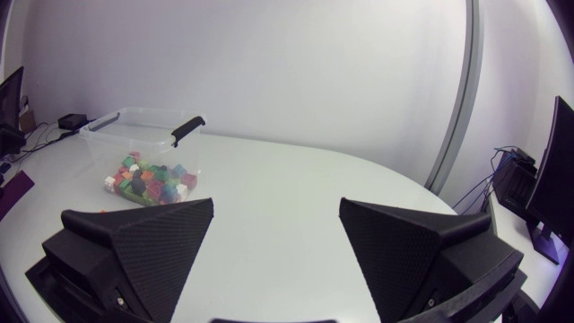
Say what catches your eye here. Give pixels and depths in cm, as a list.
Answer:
- container (143, 143): 27.5 cm

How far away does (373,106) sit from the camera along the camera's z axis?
701 millimetres

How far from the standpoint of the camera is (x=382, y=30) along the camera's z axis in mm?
572

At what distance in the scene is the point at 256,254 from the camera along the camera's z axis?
330 mm

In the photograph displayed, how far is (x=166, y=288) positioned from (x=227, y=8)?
77.4 centimetres

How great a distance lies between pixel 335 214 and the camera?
44.8cm

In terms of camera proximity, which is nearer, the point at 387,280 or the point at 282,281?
the point at 387,280

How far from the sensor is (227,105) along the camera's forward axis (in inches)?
29.10

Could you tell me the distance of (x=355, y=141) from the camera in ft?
2.521

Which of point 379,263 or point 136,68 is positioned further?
point 136,68

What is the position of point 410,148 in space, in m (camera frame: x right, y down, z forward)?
(0.574, -0.012, 0.761)

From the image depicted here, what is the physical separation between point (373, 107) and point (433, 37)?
42.2 cm

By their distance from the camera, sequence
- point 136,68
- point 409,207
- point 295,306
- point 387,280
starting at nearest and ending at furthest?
point 387,280
point 295,306
point 409,207
point 136,68

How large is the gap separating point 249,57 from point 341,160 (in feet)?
1.597

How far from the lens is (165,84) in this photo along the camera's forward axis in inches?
27.97

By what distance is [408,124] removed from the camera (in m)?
0.715

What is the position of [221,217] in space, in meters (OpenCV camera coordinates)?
(-0.121, 0.139, 0.401)

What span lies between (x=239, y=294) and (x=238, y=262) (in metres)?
0.064
